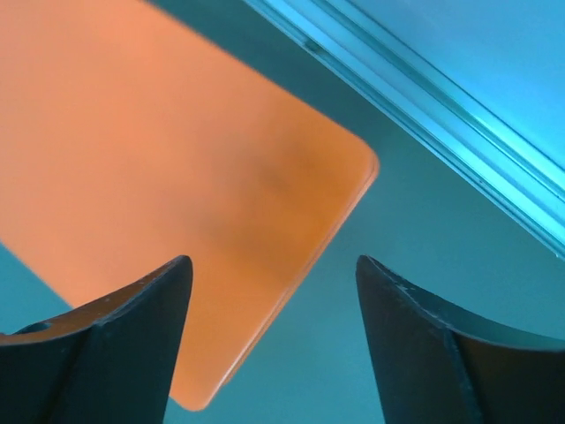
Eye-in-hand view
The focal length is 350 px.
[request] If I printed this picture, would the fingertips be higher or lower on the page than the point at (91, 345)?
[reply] higher
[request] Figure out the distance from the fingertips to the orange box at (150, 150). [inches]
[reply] ~4.7 inches
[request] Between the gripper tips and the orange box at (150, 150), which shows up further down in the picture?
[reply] the gripper tips
